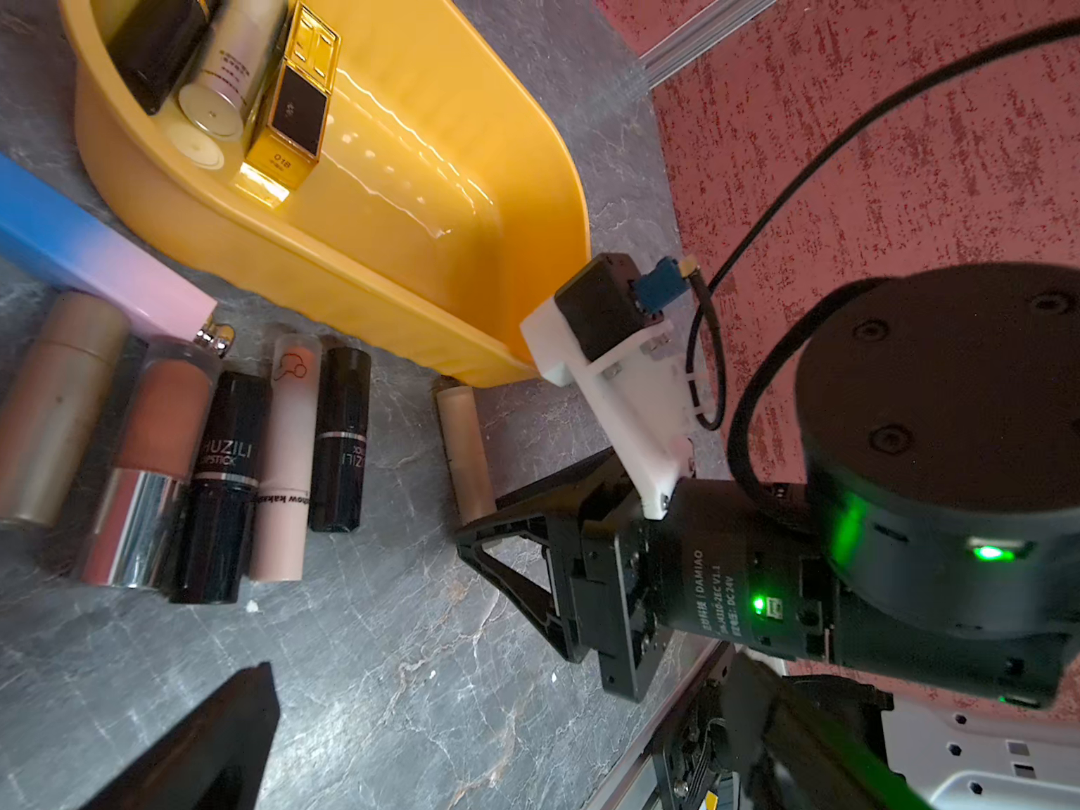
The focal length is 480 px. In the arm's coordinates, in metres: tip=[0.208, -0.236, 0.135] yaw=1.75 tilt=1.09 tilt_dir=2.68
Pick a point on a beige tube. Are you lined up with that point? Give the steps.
Beige tube: pixel (461, 432)
Where the gripper would land if lowered straight down: (240, 643)
Error right in the picture ≈ 0.092 m
Error up in the picture ≈ 0.094 m
Picture right, in the arm's axes = (cos(yaw), sin(yaw)) = (cos(1.75), sin(1.75)) = (-0.178, 0.984)
Picture up, in the arm's axes = (-sin(yaw), cos(yaw)) = (-0.984, -0.178)
Move = error right × picture right + error up × picture up = 0.092 × (-0.178, 0.984) + 0.094 × (-0.984, -0.178) = (-0.109, 0.074) m
Goal = tip + move = (0.208, -0.236) + (-0.109, 0.074) = (0.099, -0.162) m
Length of the move = √((-0.109)² + 0.074²) = 0.132 m
Lined up (within 0.02 m)? 0.132 ≥ 0.02, so no
